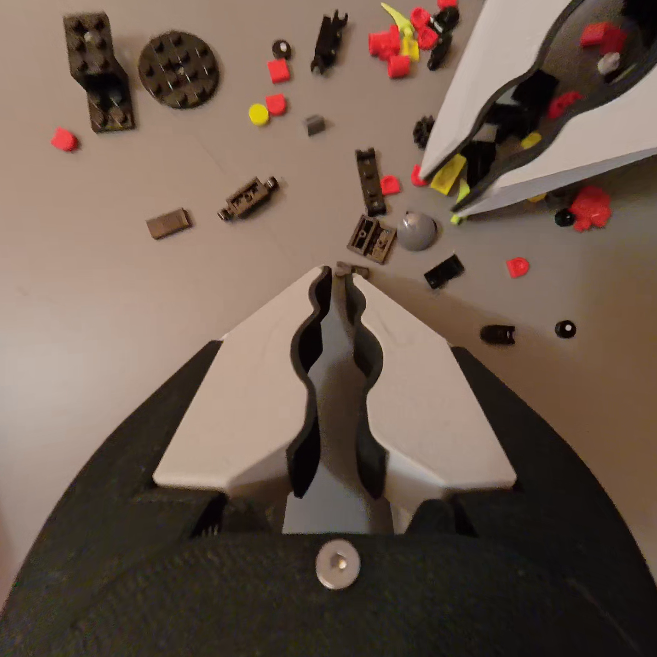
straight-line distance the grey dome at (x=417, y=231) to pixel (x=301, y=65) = 3.5 in.
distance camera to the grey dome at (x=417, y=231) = 6.0 in.
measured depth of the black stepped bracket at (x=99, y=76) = 5.7 in.
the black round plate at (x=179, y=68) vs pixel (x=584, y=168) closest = Pixel (x=584, y=168).
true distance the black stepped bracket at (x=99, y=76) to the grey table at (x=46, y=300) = 3.6 in.
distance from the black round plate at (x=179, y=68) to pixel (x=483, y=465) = 7.3 in.
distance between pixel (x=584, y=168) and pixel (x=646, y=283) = 3.4 in.
